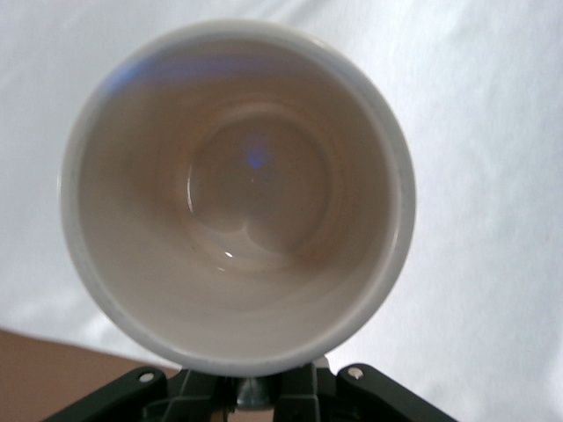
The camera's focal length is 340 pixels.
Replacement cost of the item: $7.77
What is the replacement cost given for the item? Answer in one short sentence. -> The replacement cost is $7.77.
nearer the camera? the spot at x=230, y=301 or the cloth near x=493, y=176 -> spot at x=230, y=301
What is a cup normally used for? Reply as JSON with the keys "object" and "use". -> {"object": "cup", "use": "holding drinks"}
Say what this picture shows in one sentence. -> The picture looks down into a pale cup over a white cloth, with a black gripper at the bottom edge.
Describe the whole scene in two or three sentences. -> A pale, round cup is seen from above, with its open rim facing the camera and no handle in view. Behind it is a white cloth, with a brown surface showing at the lower left. Black gripper jaws reach in from the bottom edge of the photo, right by the cup's rim.
